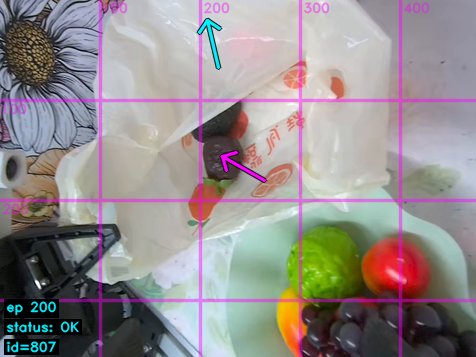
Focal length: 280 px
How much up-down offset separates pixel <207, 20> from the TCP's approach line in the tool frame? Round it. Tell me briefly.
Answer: 9 centimeters up relative to the gripper axis.
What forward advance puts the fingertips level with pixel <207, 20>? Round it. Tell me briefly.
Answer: 29 centimeters in the pointing direction.
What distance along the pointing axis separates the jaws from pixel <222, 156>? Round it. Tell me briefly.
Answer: Roughly 26 centimeters ahead of the tips.
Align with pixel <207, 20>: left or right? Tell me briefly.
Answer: left
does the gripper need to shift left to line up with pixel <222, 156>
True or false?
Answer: True.
